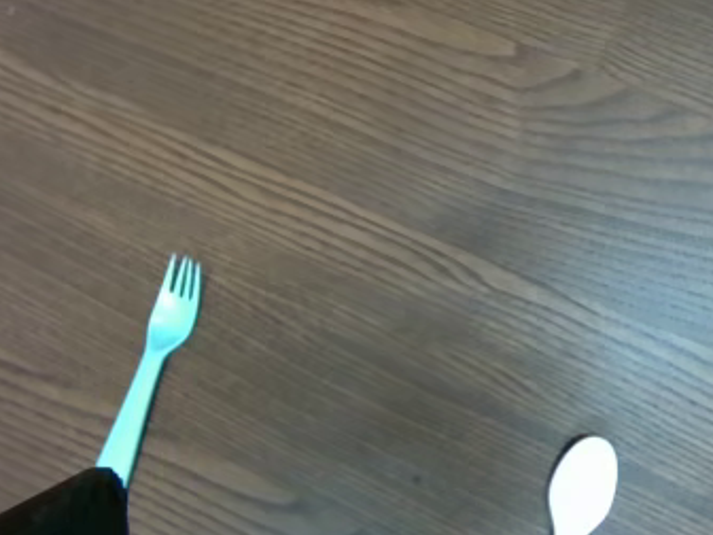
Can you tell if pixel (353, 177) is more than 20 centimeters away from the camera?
Yes.
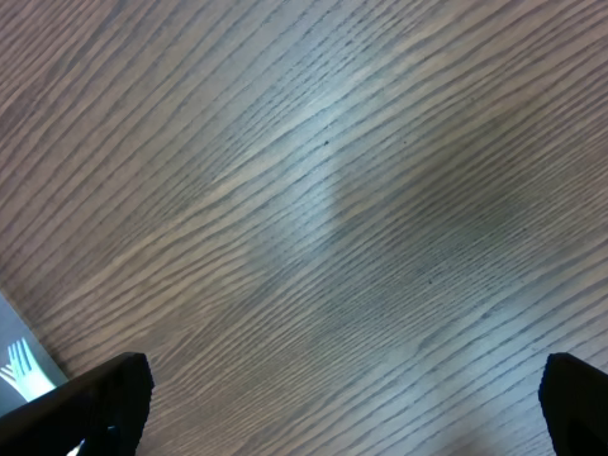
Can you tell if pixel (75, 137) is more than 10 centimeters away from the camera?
Yes.
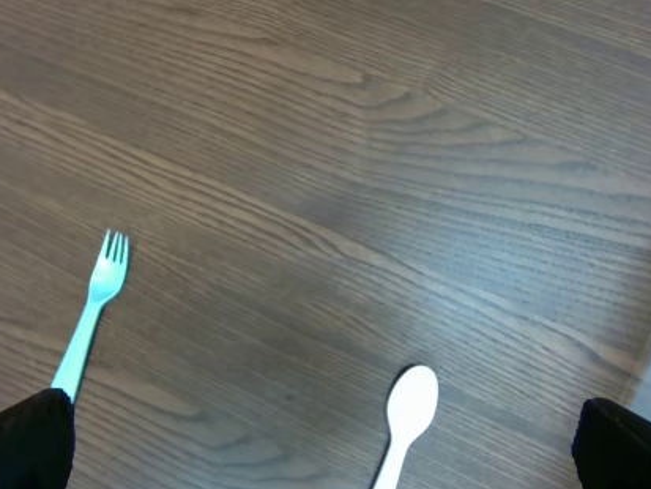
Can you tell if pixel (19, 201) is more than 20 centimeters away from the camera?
Yes.
